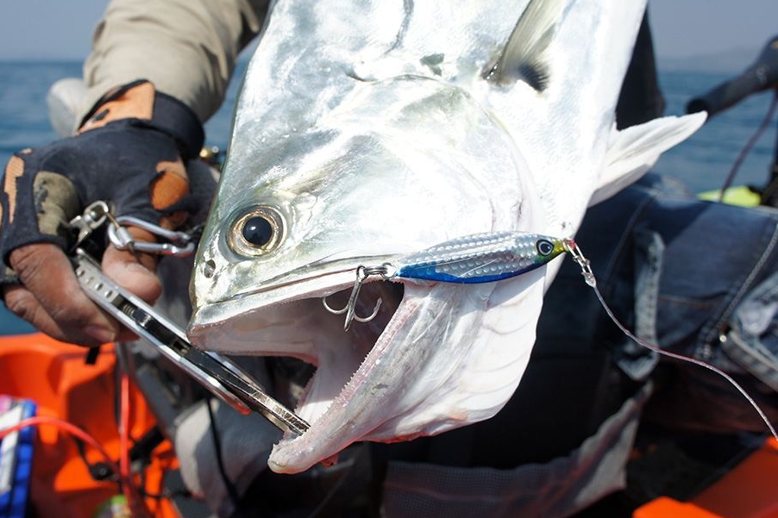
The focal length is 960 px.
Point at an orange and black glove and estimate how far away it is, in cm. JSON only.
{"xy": [78, 178], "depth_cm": 47.9}
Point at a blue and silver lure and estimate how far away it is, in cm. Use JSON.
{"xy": [461, 264], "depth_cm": 37.2}
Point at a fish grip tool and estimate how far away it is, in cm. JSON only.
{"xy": [173, 336], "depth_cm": 42.8}
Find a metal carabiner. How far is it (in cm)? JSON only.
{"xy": [134, 245], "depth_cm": 45.0}
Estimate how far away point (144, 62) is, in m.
0.57
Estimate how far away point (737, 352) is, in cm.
56.8
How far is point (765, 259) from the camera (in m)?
0.57
